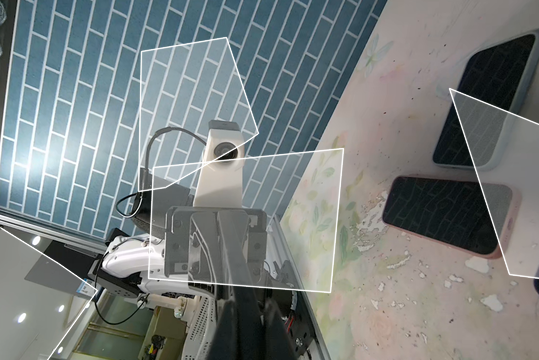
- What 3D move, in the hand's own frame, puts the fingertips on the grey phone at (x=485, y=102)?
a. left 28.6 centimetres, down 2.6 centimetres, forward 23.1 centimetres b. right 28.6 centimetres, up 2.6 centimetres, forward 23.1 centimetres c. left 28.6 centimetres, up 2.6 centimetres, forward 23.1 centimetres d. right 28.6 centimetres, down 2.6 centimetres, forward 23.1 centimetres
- b. right 28.6 centimetres, up 2.6 centimetres, forward 23.1 centimetres
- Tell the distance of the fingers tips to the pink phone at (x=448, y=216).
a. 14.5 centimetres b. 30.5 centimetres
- b. 30.5 centimetres
